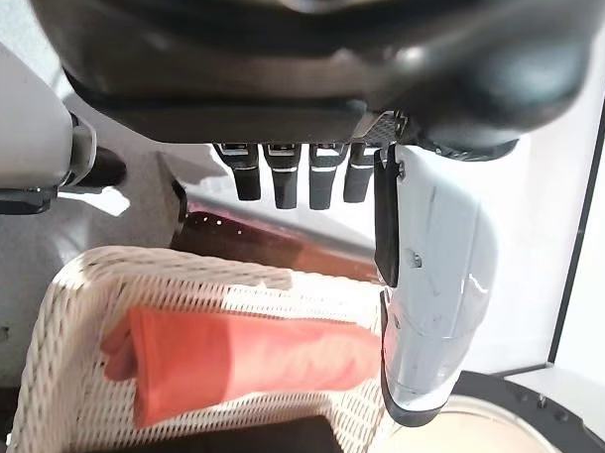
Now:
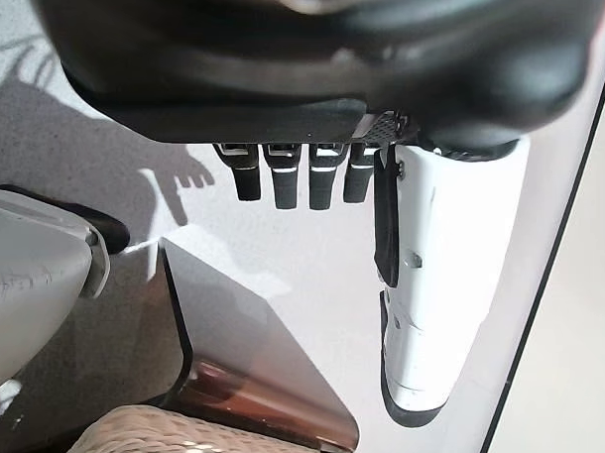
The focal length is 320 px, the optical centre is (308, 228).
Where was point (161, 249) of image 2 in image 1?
[164, 165]
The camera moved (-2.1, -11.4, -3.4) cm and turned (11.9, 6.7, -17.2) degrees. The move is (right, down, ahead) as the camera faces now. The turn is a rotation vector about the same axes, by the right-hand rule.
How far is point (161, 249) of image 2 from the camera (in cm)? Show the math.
Match in image 1: (164, 165)
Lens distortion: small
With the camera's turn undone = (164, 165) rotated by (-11.9, -6.7, 17.2) degrees = (139, 184)
Disparity in y = 184 − 249 = -65 px
Pixels from centre = 184 − 228 = -44 px
Depth = (focal length × move down − pixels from centre × move ahead) / disparity = (320 × (-11.4) − (-44) × (-3.4)) / (-65) = (-3648 − 149.6) / (-65) = -3797.6 / (-65) = 58.4 cm
